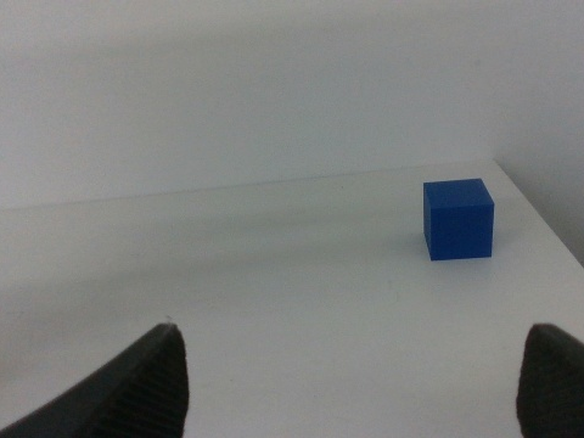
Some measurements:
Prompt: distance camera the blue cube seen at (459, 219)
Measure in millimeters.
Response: Roughly 438 mm from the viewpoint.

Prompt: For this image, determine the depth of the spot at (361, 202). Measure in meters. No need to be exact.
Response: That's 0.58 m.

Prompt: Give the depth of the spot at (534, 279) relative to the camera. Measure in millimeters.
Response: 424 mm, roughly.

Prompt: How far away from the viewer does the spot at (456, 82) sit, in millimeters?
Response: The depth is 593 mm.

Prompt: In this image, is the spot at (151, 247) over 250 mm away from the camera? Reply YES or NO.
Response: YES

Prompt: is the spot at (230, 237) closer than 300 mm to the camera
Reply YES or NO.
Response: NO

